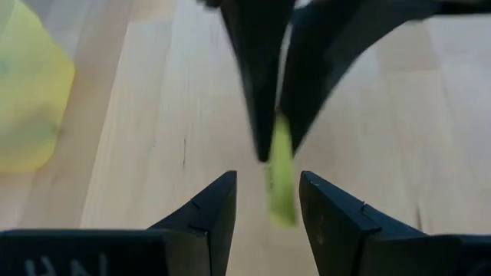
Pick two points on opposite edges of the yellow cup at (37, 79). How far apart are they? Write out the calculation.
True span: about 12.2 cm
Edges: (37, 17), (37, 168)
Apparent span = 168 - 17 = 151 px
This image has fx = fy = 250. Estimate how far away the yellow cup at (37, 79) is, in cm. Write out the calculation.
Distance = focal length * true span / apparent span = 250 * 12.2 / 151 = 20.2 cm
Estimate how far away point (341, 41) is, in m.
0.091
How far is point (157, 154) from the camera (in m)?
0.202
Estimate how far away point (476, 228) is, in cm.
16.3
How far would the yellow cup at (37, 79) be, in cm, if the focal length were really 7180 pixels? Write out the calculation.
Distance = focal length * true span / apparent span = 7180 * 12.2 / 151 = 580.1 cm
